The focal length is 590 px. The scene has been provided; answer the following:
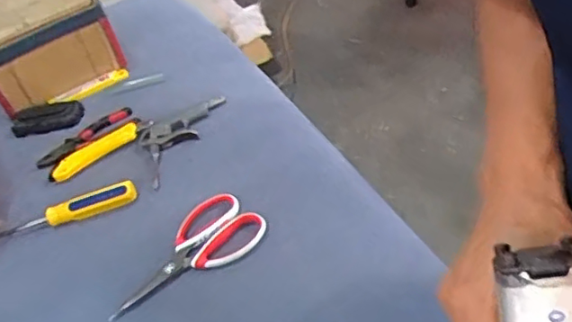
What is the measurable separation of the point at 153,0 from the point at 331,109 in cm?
122.9

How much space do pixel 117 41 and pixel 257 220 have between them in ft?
1.46

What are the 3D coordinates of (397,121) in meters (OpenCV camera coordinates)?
(0.359, -0.126, 1.911)

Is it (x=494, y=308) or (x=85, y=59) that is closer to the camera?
(x=494, y=308)

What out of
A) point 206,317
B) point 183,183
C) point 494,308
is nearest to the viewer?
point 494,308

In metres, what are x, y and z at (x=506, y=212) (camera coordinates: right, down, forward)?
(0.124, 0.029, 0.329)

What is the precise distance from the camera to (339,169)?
2.470ft

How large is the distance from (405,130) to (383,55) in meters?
0.69

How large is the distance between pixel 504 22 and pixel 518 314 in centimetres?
21.0

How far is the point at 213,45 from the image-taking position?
3.413 feet

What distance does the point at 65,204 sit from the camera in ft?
2.50

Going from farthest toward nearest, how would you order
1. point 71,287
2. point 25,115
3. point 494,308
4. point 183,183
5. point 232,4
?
1. point 232,4
2. point 25,115
3. point 183,183
4. point 71,287
5. point 494,308

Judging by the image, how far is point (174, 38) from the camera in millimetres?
1032

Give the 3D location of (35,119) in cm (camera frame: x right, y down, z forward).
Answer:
(-38.4, -6.4, 92.0)

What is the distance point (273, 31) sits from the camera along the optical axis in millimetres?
2370

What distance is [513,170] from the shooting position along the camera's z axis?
34.8 centimetres

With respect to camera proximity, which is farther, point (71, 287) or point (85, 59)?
point (85, 59)

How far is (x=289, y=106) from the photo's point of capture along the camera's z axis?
0.88m

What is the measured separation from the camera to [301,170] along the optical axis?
765 mm

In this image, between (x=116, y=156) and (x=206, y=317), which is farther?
(x=116, y=156)

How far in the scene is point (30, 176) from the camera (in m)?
0.84

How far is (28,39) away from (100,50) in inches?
4.17

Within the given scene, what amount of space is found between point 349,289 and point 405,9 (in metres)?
2.23
